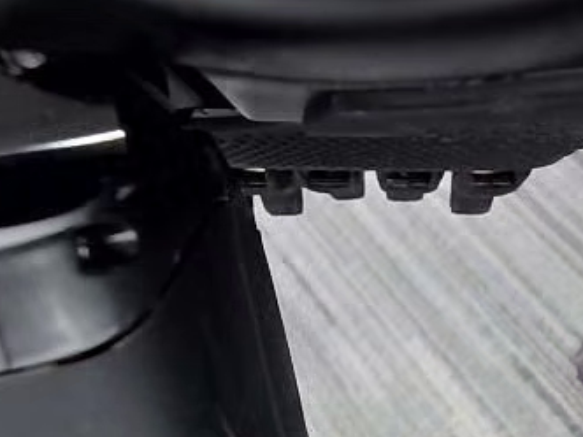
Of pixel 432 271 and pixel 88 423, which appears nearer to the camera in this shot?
pixel 88 423

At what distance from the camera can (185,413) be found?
2.33 inches

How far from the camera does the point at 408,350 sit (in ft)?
1.851

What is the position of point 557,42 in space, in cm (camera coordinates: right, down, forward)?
(2.5, -1.6, 5.2)

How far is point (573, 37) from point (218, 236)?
0.043 m

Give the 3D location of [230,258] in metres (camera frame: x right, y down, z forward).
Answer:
(-0.008, 0.005, 0.068)

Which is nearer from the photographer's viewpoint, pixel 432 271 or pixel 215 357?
pixel 215 357

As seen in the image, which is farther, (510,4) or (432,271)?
(432,271)

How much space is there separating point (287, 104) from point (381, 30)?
1.4 cm

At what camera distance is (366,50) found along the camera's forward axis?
0.054 metres

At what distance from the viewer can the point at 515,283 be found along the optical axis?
21.11 inches

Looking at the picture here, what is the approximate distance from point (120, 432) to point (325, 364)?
568 mm

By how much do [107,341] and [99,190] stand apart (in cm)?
1.5

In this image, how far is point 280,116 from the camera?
0.065 metres

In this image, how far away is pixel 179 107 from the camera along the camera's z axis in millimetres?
63

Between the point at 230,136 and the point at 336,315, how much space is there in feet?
1.839

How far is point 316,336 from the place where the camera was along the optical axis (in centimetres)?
61.6

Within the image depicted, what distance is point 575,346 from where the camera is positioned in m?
0.495

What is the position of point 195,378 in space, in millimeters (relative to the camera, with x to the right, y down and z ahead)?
(-11, 18, 60)

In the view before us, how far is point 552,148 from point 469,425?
517 mm

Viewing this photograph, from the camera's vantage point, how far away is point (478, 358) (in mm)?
530
